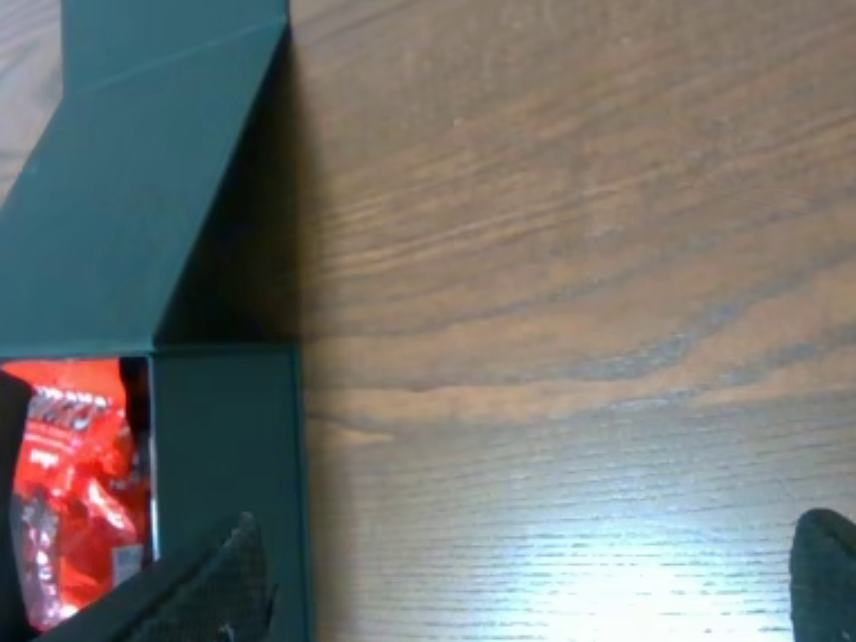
Mirror this picture across its horizontal midline: is the box @ (99, 281) now right or left of centre?
Left.
Would swinging the camera right bring the red snack packet @ (79, 483) closer to the middle of the image?
No.
